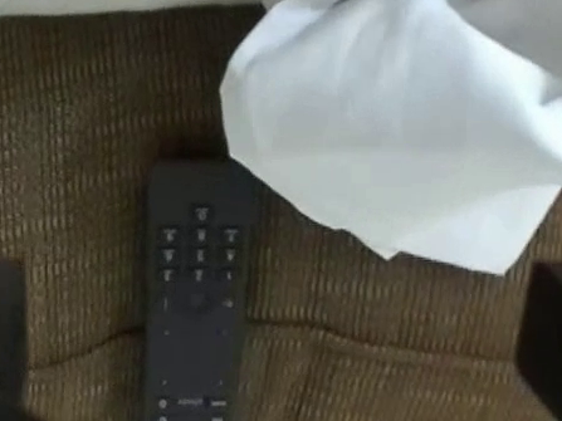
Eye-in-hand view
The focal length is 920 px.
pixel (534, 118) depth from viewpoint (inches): 10.6
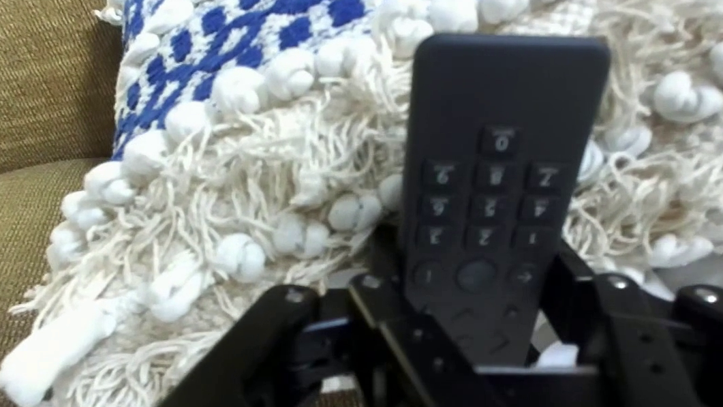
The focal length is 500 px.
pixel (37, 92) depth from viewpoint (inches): 19.3
